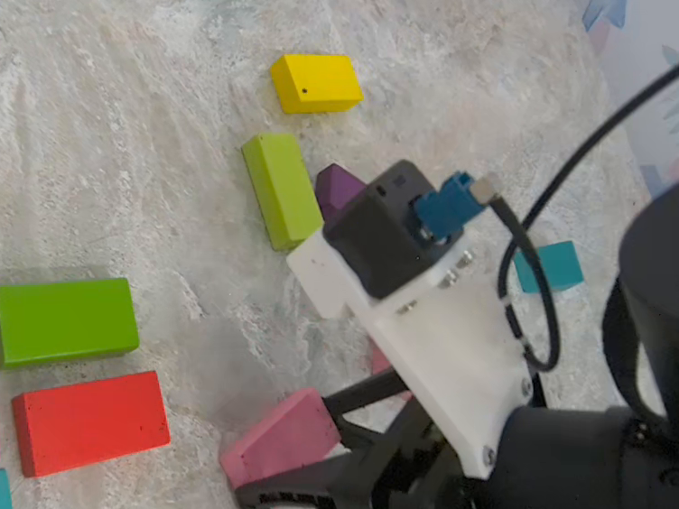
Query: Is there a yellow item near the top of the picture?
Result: Yes, there is.
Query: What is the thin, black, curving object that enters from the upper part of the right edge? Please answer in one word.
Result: Cable
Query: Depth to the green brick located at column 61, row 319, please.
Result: The green brick located at column 61, row 319 sits about 8.7 inches away.
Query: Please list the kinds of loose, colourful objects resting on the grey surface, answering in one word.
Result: Blocks
